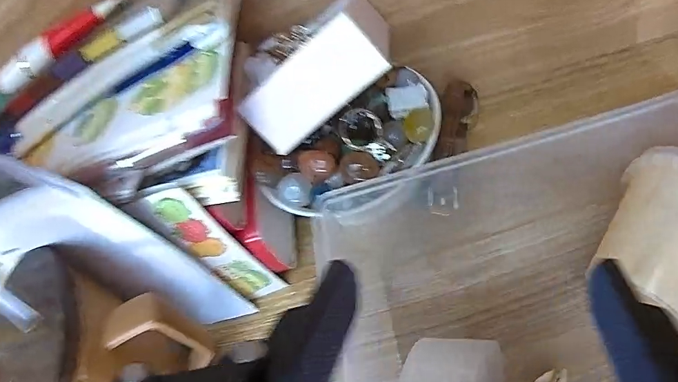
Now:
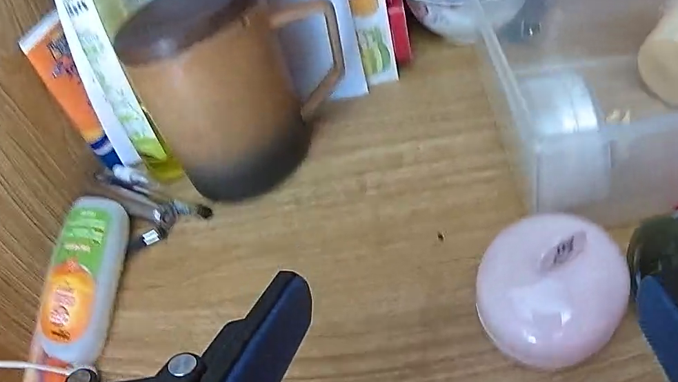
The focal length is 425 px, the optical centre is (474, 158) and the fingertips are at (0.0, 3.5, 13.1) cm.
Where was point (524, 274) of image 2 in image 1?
out of view
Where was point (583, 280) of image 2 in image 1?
out of view
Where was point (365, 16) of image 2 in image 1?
[216, 255]
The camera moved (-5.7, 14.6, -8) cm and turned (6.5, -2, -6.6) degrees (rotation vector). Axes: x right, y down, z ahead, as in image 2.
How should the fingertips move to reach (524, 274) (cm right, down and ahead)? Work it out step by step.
In image 1: out of view, so can't triangulate
Depth ≈ 15.0 cm
Right of the camera = (x - centre x) · depth / focal length = (524 - 474) · 15.0 / 425 = 1.8 cm
Down from the camera = (y - centre y) · depth / focal length = (274 - 158) · 15.0 / 425 = 4.1 cm
From the fingertips = (right, down, depth) - fingertips = (1.8, 4.1, 15.0) - (0.0, 3.5, 13.1) = (1.8, 0.6, 1.9) cm
Between the fingers? no
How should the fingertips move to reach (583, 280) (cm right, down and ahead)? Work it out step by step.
In image 1: out of view, so can't triangulate
Depth ≈ 14.4 cm
Right of the camera ≈ 3.9 cm
Down from the camera ≈ 4.4 cm
From the fingertips = (right, down, depth) - fingertips = (3.9, 4.4, 14.4) - (0.0, 3.5, 13.1) = (3.9, 0.9, 1.3) cm
Between the fingers? maybe
